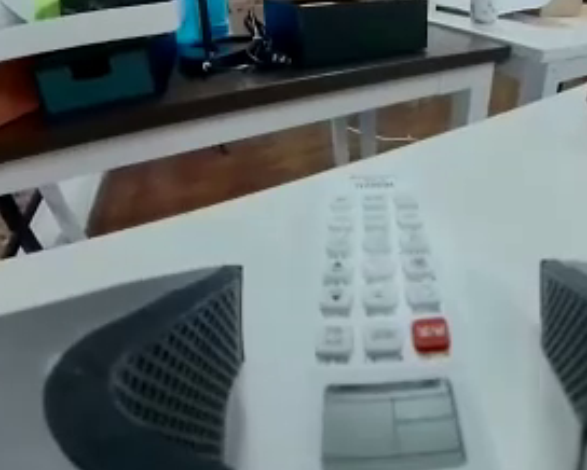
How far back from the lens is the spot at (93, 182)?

Roughly 161.2 centimetres.

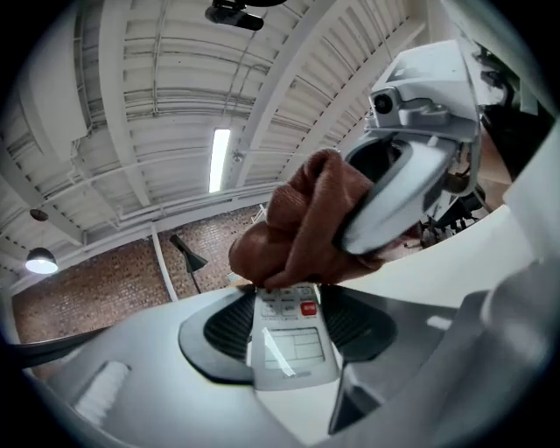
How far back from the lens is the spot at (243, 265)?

Roughly 10.3 centimetres.

